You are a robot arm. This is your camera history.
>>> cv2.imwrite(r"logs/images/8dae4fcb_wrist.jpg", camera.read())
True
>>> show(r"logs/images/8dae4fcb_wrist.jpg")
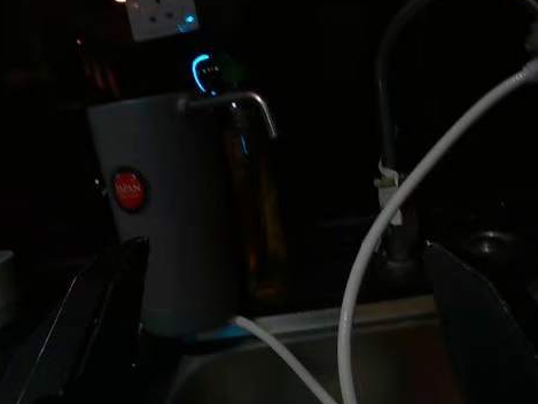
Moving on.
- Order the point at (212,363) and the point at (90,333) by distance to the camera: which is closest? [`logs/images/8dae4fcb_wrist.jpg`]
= point at (90,333)
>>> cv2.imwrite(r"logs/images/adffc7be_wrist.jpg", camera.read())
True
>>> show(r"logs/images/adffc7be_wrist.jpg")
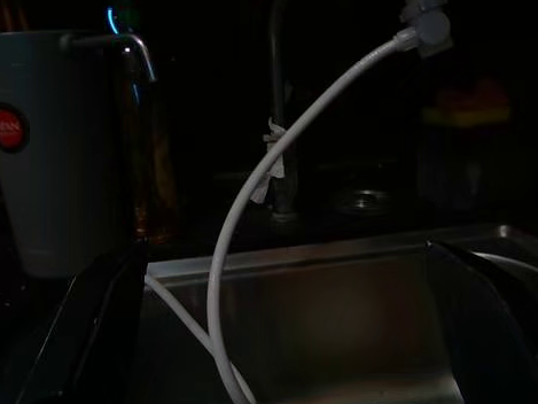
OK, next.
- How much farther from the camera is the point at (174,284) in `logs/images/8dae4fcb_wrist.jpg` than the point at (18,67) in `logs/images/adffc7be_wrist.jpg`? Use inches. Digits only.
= 2.7
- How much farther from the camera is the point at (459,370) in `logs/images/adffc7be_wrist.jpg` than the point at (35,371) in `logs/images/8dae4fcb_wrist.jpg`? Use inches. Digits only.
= 1.1
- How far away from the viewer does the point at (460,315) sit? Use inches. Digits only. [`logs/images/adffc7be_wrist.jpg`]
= 3.6
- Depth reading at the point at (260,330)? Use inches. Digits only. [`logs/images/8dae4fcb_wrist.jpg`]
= 19.2
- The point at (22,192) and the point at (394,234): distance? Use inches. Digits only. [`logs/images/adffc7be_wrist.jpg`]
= 15.5
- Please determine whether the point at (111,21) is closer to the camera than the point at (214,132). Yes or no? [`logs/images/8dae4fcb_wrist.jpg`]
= no
